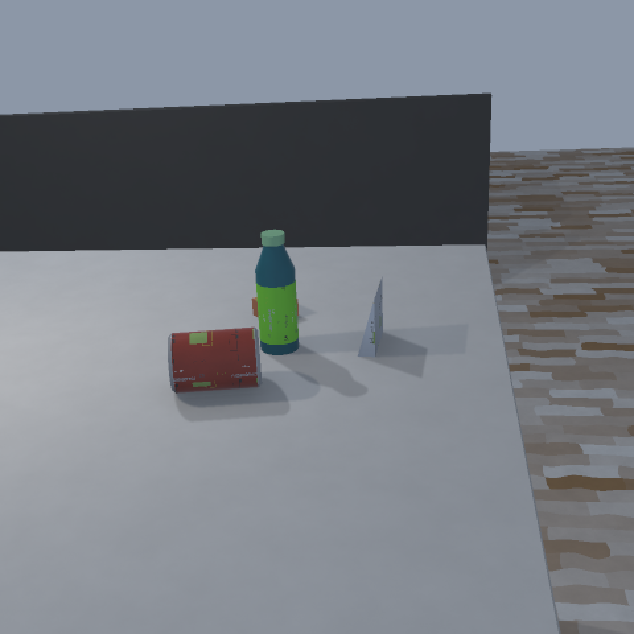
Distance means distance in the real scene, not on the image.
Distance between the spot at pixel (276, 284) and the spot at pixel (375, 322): 136 mm
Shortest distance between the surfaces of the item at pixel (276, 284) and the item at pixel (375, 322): 81 mm
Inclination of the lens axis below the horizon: 23°
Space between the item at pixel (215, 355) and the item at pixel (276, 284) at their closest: 49 mm
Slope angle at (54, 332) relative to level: 0°
